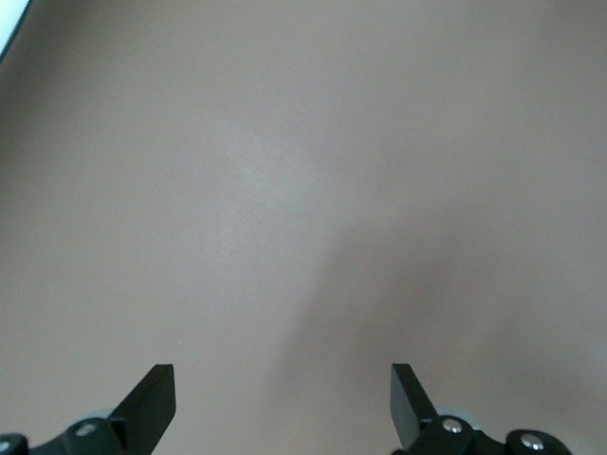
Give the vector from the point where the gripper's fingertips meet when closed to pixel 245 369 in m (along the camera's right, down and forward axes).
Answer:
(-0.062, 0.100, 0.266)

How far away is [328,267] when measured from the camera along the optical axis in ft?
1.41

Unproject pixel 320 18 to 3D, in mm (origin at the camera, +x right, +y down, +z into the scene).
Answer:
(16, -251, 430)

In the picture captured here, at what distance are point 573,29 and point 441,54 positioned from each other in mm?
154

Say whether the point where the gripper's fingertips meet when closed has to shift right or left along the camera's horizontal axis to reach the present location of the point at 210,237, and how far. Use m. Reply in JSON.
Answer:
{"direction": "left", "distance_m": 0.103}

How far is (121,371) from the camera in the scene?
43.3 centimetres

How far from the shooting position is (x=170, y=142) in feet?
1.42

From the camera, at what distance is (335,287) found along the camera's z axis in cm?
42.9

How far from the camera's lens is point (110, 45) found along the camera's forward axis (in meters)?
0.43

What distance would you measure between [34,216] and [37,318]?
0.398 feet

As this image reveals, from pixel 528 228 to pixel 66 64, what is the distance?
0.58 metres

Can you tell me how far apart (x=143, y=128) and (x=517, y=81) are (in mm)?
442

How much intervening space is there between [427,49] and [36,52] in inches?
18.21

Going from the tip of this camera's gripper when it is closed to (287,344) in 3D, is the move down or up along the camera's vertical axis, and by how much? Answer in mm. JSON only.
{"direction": "down", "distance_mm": 70}

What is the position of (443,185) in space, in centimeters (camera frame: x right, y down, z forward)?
(15.9, -5.4, 42.7)

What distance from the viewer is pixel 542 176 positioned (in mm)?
424

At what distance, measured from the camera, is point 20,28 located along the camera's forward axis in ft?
1.42

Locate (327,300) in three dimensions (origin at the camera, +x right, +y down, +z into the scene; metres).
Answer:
(0.025, 0.080, 0.429)

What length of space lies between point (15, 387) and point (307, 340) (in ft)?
1.16

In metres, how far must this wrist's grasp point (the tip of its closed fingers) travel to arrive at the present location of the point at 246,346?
0.28

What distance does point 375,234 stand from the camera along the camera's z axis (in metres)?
0.43

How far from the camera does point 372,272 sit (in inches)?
16.85
